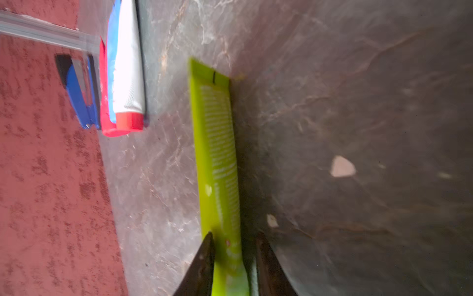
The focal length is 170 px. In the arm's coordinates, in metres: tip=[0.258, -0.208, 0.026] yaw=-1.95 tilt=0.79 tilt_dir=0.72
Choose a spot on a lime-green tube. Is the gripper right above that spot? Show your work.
Lime-green tube: pixel (217, 153)
Spot straight below the gripper: (235, 240)
Error right in the image ≈ -0.004 m
Error up in the image ≈ 0.048 m
Image right, in the arm's axes = (cos(yaw), sin(yaw)) = (cos(-1.95), sin(-1.95)) = (-0.370, -0.929)
Image up, in the arm's axes = (-sin(yaw), cos(yaw)) = (0.929, -0.370)
Move = error right × image right + error up × image up = -0.004 × (-0.370, -0.929) + 0.048 × (0.929, -0.370) = (0.046, -0.014) m
New position = tip + move = (0.258, -0.208) + (0.046, -0.014) = (0.304, -0.222) m
Distance to move = √(0.046² + (-0.014)²) = 0.048 m
Lined up (within 0.02 m)? 0.048 ≥ 0.02, so no
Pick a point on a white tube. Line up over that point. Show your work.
White tube: pixel (127, 64)
Spot straight below the gripper: (235, 240)
Error right in the image ≈ -0.153 m
Error up in the image ≈ 0.121 m
Image right, in the arm's axes = (cos(yaw), sin(yaw)) = (cos(-1.95), sin(-1.95)) = (-0.370, -0.929)
Image up, in the arm's axes = (-sin(yaw), cos(yaw)) = (0.929, -0.370)
Move = error right × image right + error up × image up = -0.153 × (-0.370, -0.929) + 0.121 × (0.929, -0.370) = (0.169, 0.097) m
New position = tip + move = (0.258, -0.208) + (0.169, 0.097) = (0.427, -0.111) m
Distance to move = √(0.169² + 0.097²) = 0.195 m
Lined up already (within 0.02 m)? 0.195 ≥ 0.02, so no
